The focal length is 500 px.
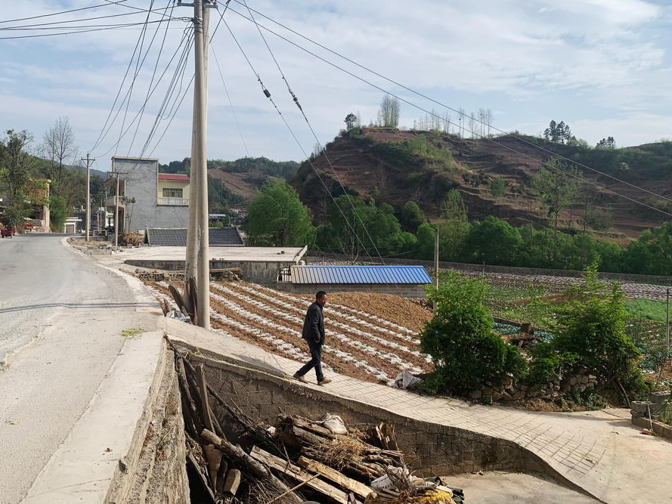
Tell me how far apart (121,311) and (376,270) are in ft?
45.4

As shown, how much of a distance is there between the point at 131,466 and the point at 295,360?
6.02 m

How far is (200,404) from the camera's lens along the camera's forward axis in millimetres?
6001

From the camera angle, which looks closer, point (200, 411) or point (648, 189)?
point (200, 411)

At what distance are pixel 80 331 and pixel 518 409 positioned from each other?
7313 mm

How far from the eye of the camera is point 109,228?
5237 centimetres

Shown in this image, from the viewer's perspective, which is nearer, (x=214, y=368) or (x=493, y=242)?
(x=214, y=368)

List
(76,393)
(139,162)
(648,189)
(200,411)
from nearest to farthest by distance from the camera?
(76,393) → (200,411) → (139,162) → (648,189)

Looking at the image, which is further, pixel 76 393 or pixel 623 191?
pixel 623 191

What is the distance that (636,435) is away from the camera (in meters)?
8.16

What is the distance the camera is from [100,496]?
291cm

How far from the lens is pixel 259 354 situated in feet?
27.5

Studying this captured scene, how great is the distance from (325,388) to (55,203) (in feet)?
213

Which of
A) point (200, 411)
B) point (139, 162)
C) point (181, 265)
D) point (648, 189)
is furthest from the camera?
point (648, 189)

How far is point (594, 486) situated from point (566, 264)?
147ft

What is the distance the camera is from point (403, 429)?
6944 millimetres

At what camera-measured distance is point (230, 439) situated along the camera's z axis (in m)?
6.33

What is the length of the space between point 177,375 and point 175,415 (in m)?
1.12

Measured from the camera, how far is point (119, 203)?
41.7 meters

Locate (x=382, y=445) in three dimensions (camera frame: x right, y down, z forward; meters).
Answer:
(0.59, 2.48, 6.45)

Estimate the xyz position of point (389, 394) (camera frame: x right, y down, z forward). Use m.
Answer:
(0.86, 2.29, 8.11)

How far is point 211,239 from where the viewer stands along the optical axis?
3398cm

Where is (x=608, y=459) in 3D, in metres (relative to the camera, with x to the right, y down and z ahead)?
(3.85, 2.93, 7.23)
